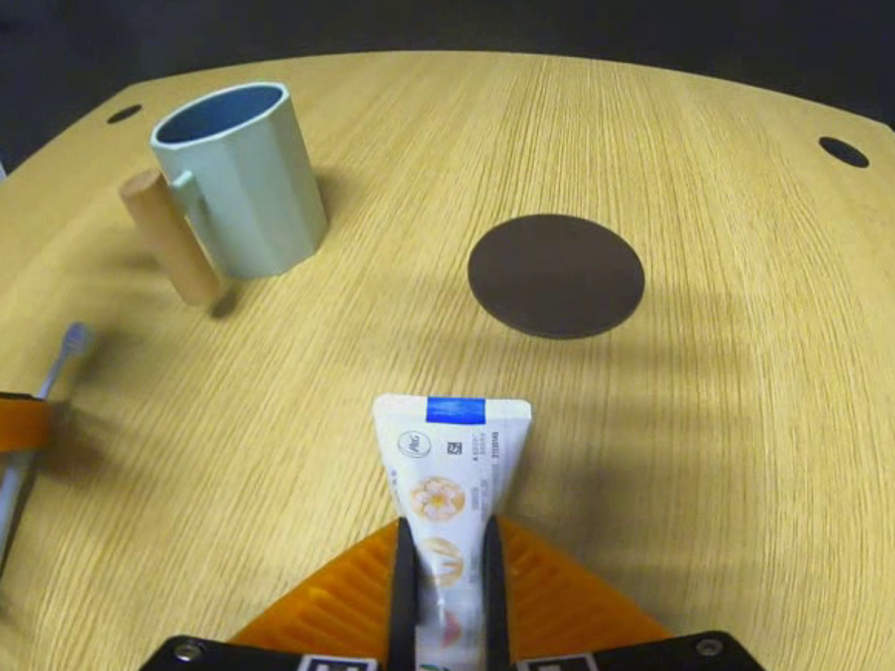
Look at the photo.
In the camera view, does sliding the toothbrush at pixel (x=76, y=338) away from the cup at pixel (x=227, y=199) mean moving it left or right?
A: right B: left
B

Copying the photo's arrangement of the toothbrush at pixel (x=76, y=338) and the cup at pixel (x=227, y=199) onto a shelf, which side would the cup at pixel (x=227, y=199) occupy, right or left?
A: left B: right
B

Of the toothbrush at pixel (x=76, y=338) and the toothpaste at pixel (x=454, y=438), is the toothbrush at pixel (x=76, y=338) the one that isn't nearer the camera?
A: no B: yes
B

